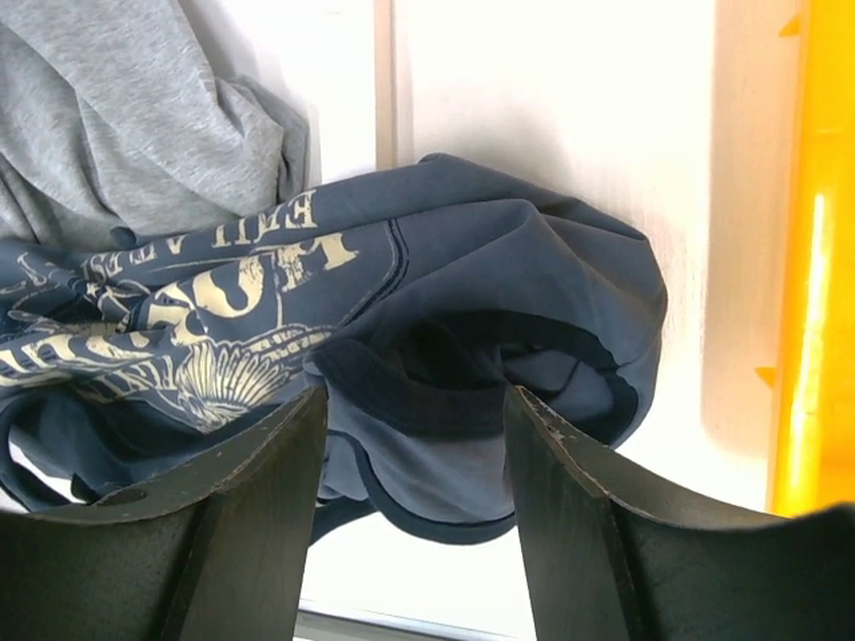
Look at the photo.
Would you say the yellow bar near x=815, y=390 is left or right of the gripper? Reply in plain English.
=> To bring the tool in line with the yellow bar near x=815, y=390, nudge it right.
